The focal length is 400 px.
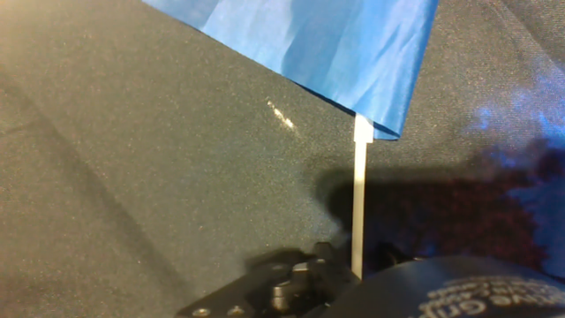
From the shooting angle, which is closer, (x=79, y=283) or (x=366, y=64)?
(x=366, y=64)

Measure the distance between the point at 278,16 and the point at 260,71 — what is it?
30 millimetres

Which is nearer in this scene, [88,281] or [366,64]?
[366,64]

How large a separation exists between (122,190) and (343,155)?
12.3 cm

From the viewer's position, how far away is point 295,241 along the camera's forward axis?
219 mm

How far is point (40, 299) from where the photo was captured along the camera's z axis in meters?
0.227

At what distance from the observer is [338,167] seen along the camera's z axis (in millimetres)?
216

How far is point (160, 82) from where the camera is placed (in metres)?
0.218

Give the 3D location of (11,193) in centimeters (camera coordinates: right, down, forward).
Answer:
(-15.5, 1.8, 22.5)

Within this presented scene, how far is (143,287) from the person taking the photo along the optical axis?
0.224 m

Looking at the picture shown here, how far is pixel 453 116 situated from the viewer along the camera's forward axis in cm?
21.2

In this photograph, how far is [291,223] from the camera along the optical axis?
0.218 metres

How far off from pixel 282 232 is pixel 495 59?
145 mm

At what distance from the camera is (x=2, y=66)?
22.2 cm

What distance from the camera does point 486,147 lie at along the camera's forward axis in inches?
8.31

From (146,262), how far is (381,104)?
0.505 feet

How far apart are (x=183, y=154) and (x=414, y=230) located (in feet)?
0.433

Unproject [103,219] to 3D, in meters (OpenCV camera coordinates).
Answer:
(-0.102, 0.033, 0.223)

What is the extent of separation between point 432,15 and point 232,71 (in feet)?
0.351

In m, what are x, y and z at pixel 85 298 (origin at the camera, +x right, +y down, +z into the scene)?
(-0.114, 0.077, 0.226)
